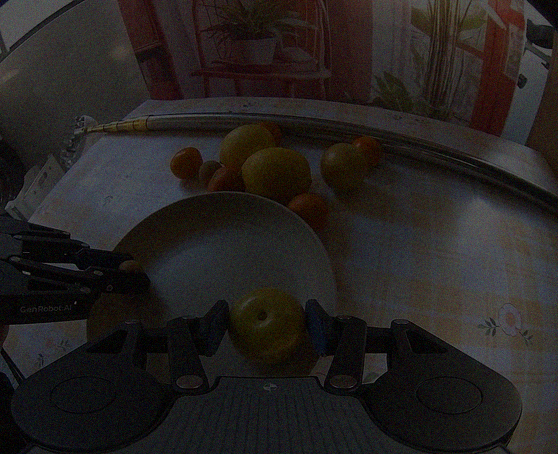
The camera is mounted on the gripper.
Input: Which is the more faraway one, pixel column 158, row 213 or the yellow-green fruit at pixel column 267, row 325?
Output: pixel column 158, row 213
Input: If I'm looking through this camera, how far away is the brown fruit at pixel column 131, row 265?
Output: 19.5 cm
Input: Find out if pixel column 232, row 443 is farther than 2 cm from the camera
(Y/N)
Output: Y
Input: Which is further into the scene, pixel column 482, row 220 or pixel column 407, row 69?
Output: pixel column 407, row 69
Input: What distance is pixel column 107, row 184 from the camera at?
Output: 32.8 cm
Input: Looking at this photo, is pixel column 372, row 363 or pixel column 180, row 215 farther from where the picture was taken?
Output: pixel column 180, row 215
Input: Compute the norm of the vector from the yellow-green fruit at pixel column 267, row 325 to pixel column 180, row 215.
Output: 15.4 cm
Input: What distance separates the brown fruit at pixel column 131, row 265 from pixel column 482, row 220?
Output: 34.2 cm
